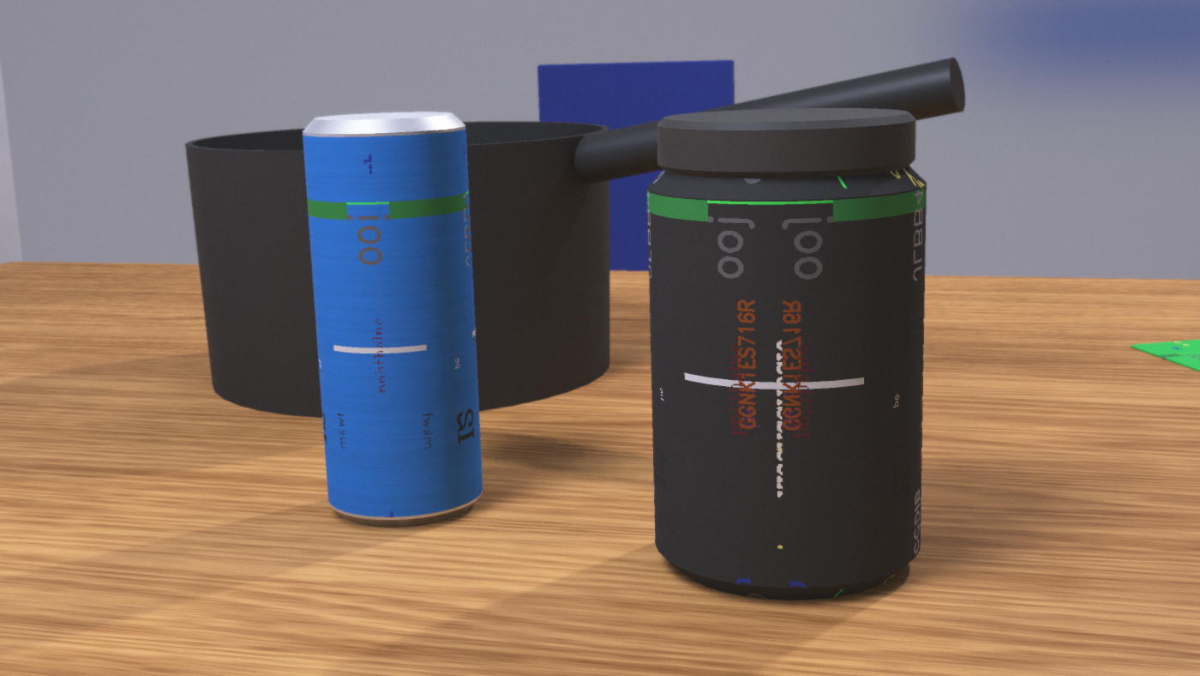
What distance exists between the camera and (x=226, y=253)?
0.63m

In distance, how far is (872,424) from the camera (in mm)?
396

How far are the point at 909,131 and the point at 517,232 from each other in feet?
0.84

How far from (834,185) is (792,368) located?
0.05 m

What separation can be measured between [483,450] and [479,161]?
12.4 cm

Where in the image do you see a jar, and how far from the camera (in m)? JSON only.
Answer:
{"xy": [787, 348], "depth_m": 0.387}

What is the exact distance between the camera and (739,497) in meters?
0.40

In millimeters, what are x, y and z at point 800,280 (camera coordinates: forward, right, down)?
(383, 53, -15)

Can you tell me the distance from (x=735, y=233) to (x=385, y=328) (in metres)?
0.13

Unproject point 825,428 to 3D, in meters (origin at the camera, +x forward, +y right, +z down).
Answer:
(0.391, 0.061, 0.025)

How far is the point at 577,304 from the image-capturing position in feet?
2.15

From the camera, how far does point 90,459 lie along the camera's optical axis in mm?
570

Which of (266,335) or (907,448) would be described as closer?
(907,448)

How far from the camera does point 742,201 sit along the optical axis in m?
0.38

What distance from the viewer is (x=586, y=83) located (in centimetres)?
366.6

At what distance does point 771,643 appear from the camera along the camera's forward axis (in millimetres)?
379

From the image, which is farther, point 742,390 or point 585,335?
point 585,335

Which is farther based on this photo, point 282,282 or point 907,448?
point 282,282
